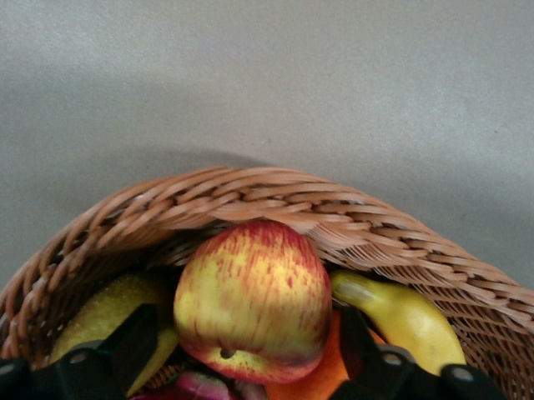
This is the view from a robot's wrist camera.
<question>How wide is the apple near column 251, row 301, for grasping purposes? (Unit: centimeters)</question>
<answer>6.4cm.</answer>
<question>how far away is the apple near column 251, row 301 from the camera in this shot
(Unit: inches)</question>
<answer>4.6in.</answer>
